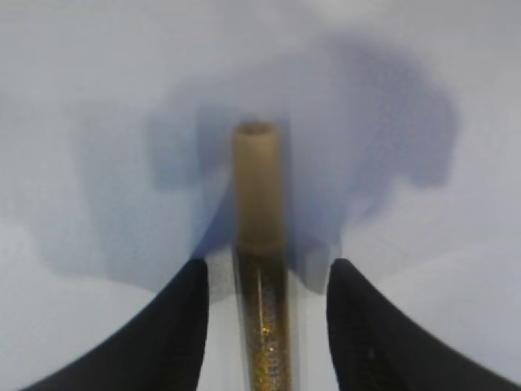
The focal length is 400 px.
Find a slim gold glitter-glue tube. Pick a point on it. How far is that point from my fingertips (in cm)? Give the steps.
Where the fingertips would meet: at (268, 288), depth ~ 12.0 cm
Slim gold glitter-glue tube: at (261, 265), depth ~ 11.2 cm
Forward = object depth - fingertip depth = 11.2 - 12.0 = -0.8 cm
Right of the fingertips ~ -0.2 cm
Down from the fingertips ~ -0.9 cm
Distance = sqrt(forward**2 + right**2 + down**2) = sqrt((-0.8)**2 + (-0.2)**2 + (-0.9)**2) = 1.2 cm
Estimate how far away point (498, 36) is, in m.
0.096
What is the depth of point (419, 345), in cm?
7.5
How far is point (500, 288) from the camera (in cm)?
13.0
